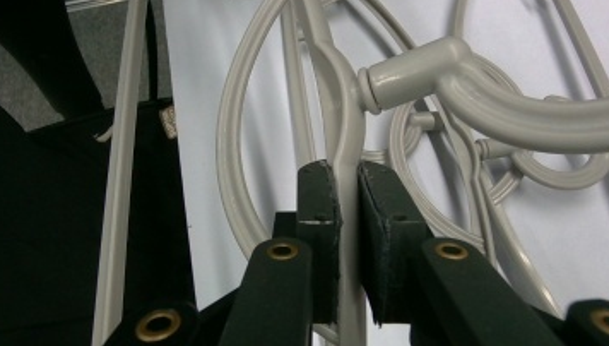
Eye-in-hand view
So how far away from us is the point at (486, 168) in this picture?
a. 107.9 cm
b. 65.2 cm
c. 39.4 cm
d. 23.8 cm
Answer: d
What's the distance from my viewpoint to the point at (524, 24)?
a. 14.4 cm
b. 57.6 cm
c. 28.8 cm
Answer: c
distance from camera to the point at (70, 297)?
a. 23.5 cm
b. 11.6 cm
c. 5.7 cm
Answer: a
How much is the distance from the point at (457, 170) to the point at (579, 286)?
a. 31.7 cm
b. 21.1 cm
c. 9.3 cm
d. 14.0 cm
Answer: c
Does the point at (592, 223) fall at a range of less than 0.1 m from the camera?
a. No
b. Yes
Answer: a
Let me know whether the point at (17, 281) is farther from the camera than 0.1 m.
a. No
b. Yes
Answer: b
